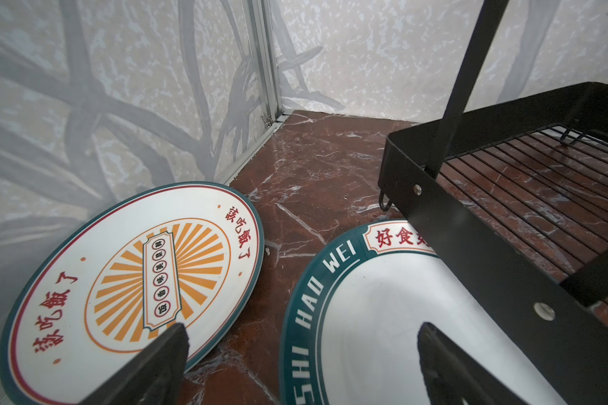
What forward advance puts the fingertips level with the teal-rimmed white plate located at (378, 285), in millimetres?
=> 75 mm.
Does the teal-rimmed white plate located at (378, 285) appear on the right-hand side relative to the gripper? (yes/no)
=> Yes.
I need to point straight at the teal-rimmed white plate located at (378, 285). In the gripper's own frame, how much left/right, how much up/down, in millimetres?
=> Right by 60 mm, down by 48 mm.
